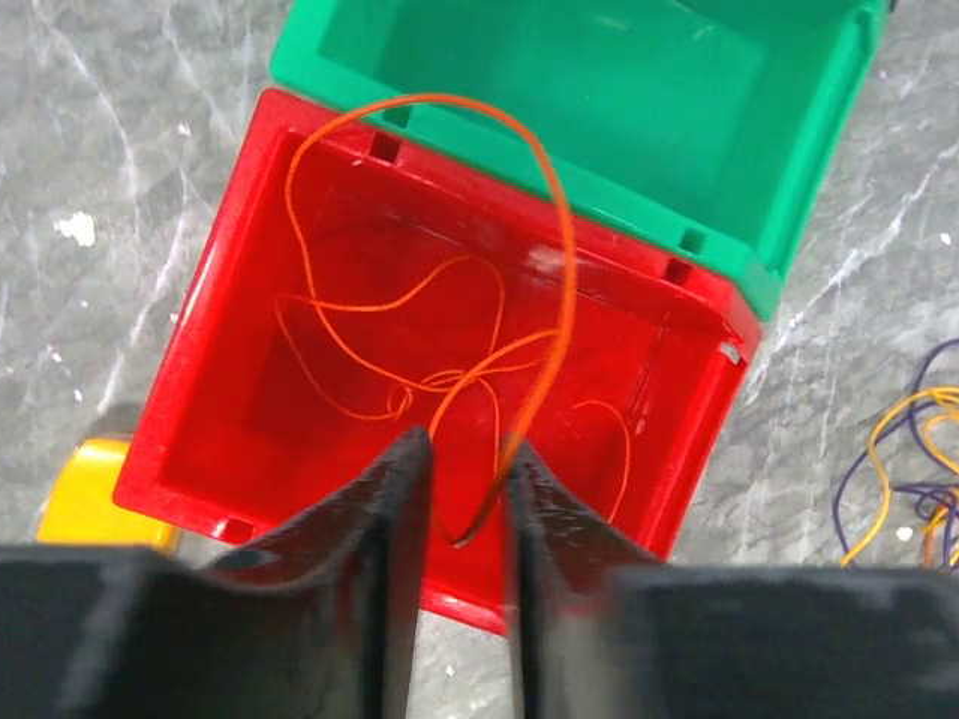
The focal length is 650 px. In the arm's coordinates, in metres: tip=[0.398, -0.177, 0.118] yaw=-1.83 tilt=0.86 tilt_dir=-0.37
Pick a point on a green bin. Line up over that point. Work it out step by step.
Green bin: pixel (577, 90)
Spot straight below the gripper: (441, 397)
Offset right in the image ≈ 0.053 m
Offset up in the image ≈ 0.122 m
Image right, in the arm's axes = (cos(yaw), sin(yaw)) = (cos(-1.83), sin(-1.83)) = (-0.256, -0.967)
Image up, in the arm's axes = (-sin(yaw), cos(yaw)) = (0.967, -0.256)
Move = offset right * image right + offset up * image up = 0.053 * (-0.256, -0.967) + 0.122 * (0.967, -0.256) = (0.104, -0.082) m
Target = tip + move = (0.398, -0.177) + (0.104, -0.082) = (0.502, -0.259) m
Length of the move = sqrt(0.104^2 + (-0.082)^2) = 0.132 m
Already lined up (within 0.02 m)? 0.132 >= 0.02, so no
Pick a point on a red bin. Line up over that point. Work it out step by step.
Red bin: pixel (218, 375)
Spot straight below the gripper: (441, 397)
Offset right in the image ≈ -0.068 m
Offset up in the image ≈ 0.012 m
Image right, in the arm's axes = (cos(yaw), sin(yaw)) = (cos(-1.83), sin(-1.83)) = (-0.256, -0.967)
Image up, in the arm's axes = (-sin(yaw), cos(yaw)) = (0.967, -0.256)
Move = offset right * image right + offset up * image up = -0.068 * (-0.256, -0.967) + 0.012 * (0.967, -0.256) = (0.029, 0.063) m
Target = tip + move = (0.398, -0.177) + (0.029, 0.063) = (0.427, -0.114) m
Length of the move = sqrt(0.029^2 + 0.063^2) = 0.069 m
Already lined up (within 0.02 m)? 0.069 >= 0.02, so no
